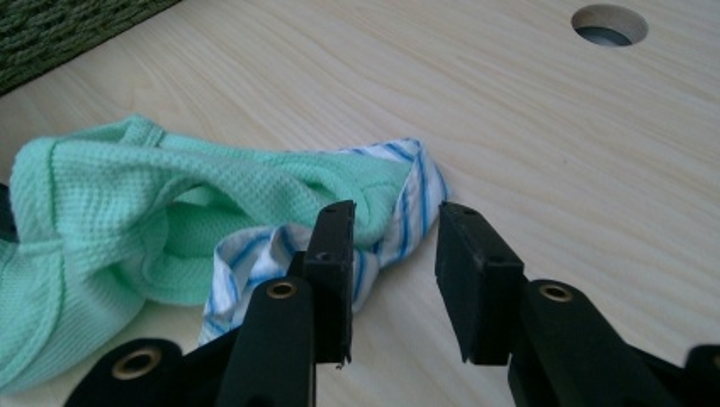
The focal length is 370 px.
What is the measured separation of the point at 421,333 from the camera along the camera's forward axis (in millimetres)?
168

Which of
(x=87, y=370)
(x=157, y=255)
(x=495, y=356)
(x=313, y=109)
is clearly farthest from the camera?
(x=313, y=109)

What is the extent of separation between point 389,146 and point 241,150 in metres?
0.092

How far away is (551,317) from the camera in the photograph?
61 millimetres

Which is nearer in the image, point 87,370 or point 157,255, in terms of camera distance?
point 157,255

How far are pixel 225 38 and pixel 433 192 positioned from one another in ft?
0.728

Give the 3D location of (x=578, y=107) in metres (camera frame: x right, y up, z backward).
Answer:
(0.134, 0.059, -0.225)

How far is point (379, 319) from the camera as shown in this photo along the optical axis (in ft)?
0.567

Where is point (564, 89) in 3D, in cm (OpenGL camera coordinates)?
(13.1, 7.3, -23.4)

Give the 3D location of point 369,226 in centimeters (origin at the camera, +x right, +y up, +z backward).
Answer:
(0.4, -1.0, -16.2)

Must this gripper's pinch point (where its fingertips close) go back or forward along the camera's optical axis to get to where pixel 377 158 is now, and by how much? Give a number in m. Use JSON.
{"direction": "forward", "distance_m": 0.078}

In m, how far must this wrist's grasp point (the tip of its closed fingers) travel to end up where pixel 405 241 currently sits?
0.063

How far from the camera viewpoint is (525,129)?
22.1 cm

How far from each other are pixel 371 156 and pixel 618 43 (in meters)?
0.220

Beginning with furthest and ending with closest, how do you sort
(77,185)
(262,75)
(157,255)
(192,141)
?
(262,75), (192,141), (157,255), (77,185)

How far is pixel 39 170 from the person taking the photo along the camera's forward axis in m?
0.122

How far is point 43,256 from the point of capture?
0.135 metres

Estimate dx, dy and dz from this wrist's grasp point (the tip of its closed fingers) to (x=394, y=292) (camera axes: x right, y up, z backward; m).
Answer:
(0.008, -0.037, -0.066)

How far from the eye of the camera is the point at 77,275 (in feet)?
0.439

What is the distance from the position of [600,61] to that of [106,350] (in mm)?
335

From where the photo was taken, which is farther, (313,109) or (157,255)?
(313,109)

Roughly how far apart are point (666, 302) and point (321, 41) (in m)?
0.263

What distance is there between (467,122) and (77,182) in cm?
19.7

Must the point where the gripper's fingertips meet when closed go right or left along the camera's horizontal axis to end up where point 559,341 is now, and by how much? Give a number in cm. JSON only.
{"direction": "right", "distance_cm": 2.2}

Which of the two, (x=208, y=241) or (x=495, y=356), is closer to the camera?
(x=495, y=356)

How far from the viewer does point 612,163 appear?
0.666ft

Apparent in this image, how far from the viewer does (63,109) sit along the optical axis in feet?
0.886
